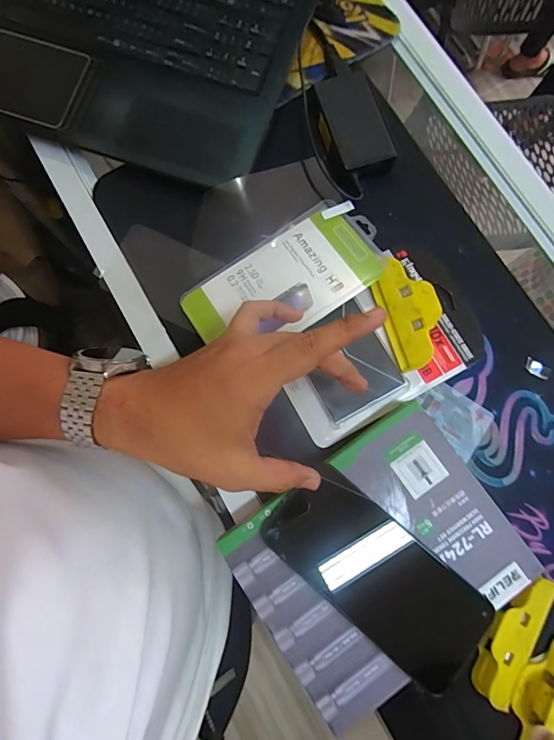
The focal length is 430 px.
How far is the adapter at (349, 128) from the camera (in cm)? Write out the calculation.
Opposite edges: (334, 75), (373, 169)
True size: about 9.3 cm
Size in the image = sqrt((373 - 334)^2 + (169 - 75)^2) = 102 px
Depth = focal length * true size / size in the image = 430 * 9.3 / 102 = 39.2 cm
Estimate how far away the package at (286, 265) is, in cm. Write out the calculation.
Opposite edges: (203, 342), (363, 232)
True size: about 16.8 cm
Size in the image = sqrt((363 - 203)^2 + (342 - 232)^2) = 194 px
Depth = focal length * true size / size in the image = 430 * 16.8 / 194 = 37.2 cm
